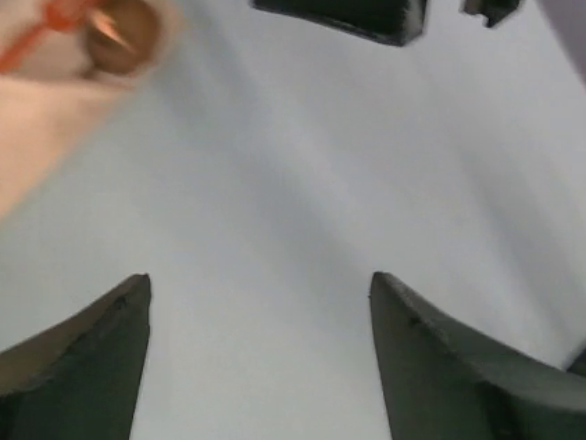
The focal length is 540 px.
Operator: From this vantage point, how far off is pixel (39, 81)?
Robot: 30.5 centimetres
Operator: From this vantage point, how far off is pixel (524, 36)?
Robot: 58.8 centimetres
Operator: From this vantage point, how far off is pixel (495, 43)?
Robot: 56.2 centimetres
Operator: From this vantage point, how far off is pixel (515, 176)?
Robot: 52.8 centimetres
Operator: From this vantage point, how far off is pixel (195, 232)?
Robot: 36.0 centimetres
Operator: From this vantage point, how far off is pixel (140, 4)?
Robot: 34.5 centimetres
